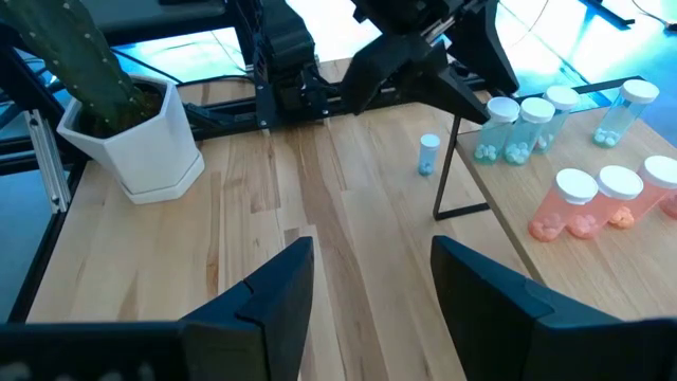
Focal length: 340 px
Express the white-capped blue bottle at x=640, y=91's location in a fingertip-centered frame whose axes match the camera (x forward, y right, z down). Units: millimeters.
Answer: (185, 246, -105)
